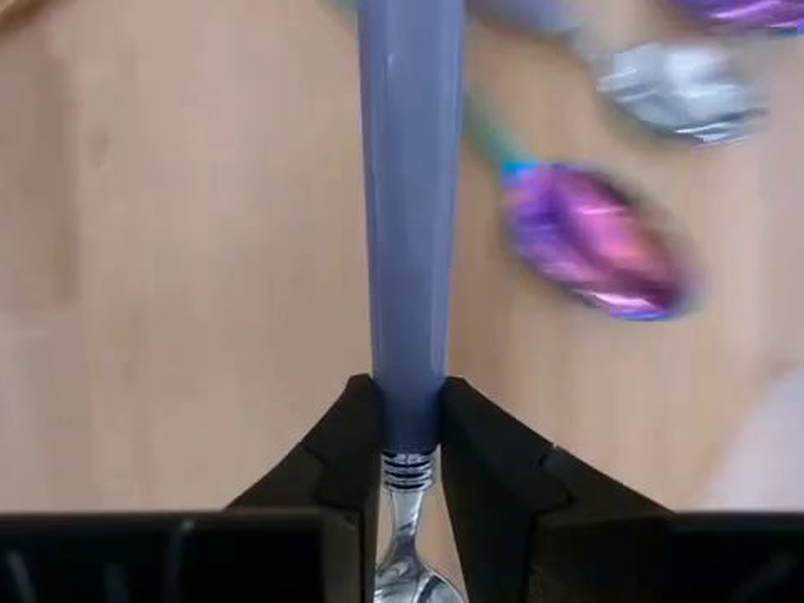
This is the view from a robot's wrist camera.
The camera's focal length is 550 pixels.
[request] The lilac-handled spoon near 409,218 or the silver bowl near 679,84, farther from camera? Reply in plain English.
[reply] Ranking the lilac-handled spoon near 409,218 and the silver bowl near 679,84 by depth, the farther comes out as the silver bowl.
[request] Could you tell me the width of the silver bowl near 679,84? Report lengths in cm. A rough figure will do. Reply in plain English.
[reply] The estimated width of the silver bowl near 679,84 is 4 centimetres.
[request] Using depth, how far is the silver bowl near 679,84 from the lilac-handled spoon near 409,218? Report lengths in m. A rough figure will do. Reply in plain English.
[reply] As the crow flies, the silver bowl near 679,84 to the lilac-handled spoon near 409,218 is 0.19 metres.
